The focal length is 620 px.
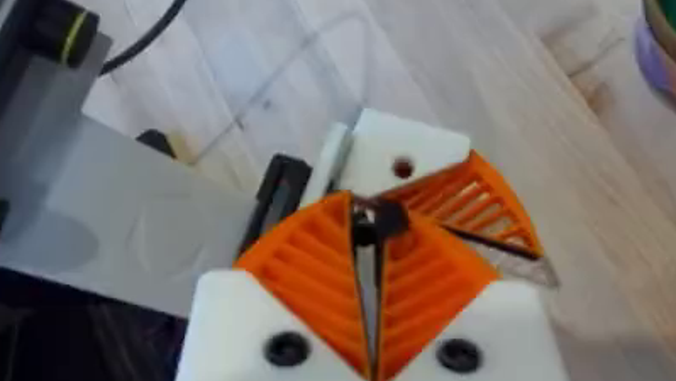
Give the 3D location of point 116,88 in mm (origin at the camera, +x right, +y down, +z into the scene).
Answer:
(-192, -88, 544)

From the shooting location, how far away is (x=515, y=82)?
436 mm

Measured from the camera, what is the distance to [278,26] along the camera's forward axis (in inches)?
19.95

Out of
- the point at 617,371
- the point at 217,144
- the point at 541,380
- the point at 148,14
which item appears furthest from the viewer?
the point at 148,14

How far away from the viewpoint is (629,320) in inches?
15.11

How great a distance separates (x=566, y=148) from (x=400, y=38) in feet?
0.490

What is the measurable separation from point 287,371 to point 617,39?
0.393 m

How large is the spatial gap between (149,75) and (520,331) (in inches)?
18.66

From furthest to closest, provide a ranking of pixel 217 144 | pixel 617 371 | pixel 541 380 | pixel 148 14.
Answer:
pixel 148 14, pixel 217 144, pixel 617 371, pixel 541 380

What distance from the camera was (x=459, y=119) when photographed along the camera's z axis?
1.455 feet

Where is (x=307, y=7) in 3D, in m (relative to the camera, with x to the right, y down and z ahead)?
(-0.024, -0.148, 0.501)

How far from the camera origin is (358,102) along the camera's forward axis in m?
0.471

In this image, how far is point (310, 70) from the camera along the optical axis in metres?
0.489

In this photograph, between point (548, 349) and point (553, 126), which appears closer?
point (548, 349)

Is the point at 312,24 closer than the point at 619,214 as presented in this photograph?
No

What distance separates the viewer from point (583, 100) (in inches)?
16.53

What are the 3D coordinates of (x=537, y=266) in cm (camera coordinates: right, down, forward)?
(13.3, 5.1, 40.7)

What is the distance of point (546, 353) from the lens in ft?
0.389

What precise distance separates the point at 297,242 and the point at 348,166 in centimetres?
12.2

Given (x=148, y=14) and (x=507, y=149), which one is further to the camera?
(x=148, y=14)

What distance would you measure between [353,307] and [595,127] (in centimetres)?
33.5

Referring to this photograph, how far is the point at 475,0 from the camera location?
45.9 cm

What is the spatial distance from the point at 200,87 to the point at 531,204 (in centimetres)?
28.1
